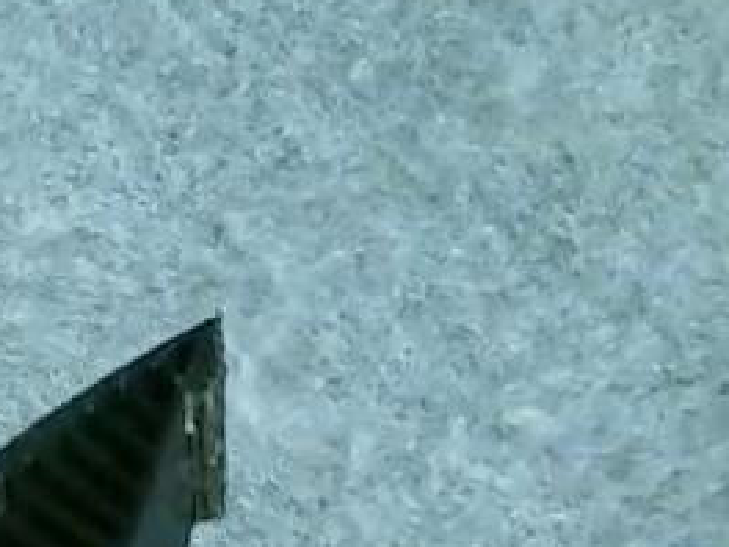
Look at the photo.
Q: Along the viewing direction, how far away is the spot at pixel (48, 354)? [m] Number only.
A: 0.237
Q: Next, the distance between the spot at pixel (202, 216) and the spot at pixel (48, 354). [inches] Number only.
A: 1.6
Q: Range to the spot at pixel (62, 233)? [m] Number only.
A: 0.229
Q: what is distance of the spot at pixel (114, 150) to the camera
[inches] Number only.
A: 8.9
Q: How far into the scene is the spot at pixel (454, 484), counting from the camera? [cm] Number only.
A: 26.1
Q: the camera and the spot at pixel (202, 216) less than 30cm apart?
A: Yes
